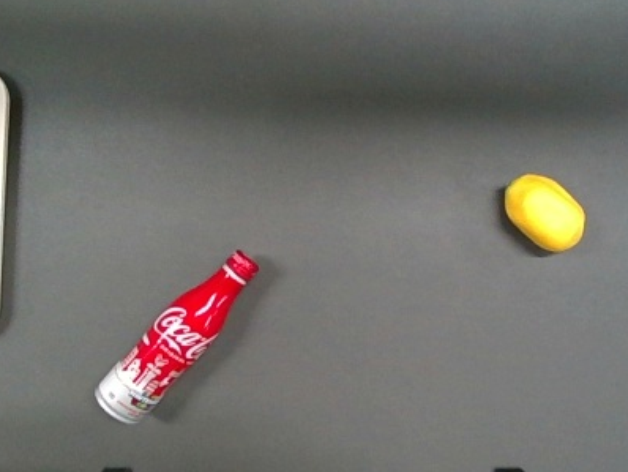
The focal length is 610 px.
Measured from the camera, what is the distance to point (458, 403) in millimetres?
578

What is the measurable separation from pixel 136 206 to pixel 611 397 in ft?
1.633

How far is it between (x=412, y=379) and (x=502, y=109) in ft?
0.897

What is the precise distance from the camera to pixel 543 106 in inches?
22.72

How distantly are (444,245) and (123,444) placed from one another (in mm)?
369

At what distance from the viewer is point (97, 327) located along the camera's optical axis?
23.59 inches

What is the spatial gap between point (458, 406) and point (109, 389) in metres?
0.328

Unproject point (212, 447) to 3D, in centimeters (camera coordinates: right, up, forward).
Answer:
(-9.9, -20.8, 59.0)

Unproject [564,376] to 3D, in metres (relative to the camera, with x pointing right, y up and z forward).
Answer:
(0.244, -0.137, 0.573)

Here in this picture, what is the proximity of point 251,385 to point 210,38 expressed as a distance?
33.5 cm

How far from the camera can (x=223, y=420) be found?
0.589 meters

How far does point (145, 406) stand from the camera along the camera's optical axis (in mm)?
551

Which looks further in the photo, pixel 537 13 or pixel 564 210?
pixel 537 13

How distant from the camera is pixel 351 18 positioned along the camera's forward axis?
0.587m

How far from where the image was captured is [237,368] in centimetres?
58.9

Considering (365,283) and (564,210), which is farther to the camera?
(365,283)

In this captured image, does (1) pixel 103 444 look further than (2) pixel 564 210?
Yes

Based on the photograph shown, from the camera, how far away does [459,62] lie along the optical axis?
58.2 cm

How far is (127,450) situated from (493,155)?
1.502 ft

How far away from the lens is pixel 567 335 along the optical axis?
573 mm

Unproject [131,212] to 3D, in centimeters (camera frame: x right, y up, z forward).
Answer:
(-17.5, 2.2, 59.7)
